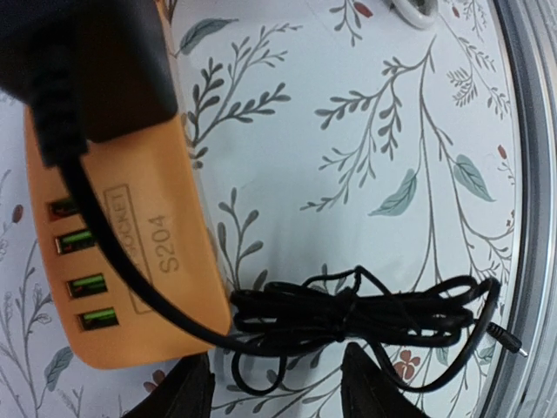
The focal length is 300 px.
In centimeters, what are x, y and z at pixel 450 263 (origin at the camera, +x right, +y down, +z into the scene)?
(7.9, 2.7, 11.8)

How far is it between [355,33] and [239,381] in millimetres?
154

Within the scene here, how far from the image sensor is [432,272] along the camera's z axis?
0.380ft

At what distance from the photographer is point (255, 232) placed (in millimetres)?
104

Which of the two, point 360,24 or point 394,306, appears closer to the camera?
point 394,306

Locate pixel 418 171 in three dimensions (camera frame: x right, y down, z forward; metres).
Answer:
(0.061, -0.014, 0.117)

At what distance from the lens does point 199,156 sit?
10.2 centimetres

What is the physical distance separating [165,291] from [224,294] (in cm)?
1.5

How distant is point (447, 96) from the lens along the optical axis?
12.2 centimetres

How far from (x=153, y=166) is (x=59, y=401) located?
117 mm

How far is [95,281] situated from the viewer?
66 millimetres

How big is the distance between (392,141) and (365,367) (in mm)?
87

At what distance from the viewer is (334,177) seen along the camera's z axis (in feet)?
0.361

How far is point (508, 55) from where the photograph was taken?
0.450ft

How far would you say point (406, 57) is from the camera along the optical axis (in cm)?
11.9

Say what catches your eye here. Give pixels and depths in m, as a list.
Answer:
- USB ports [84, 281]: 0.065 m

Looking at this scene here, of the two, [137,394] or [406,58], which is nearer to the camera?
[137,394]

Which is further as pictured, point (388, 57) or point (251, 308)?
point (388, 57)
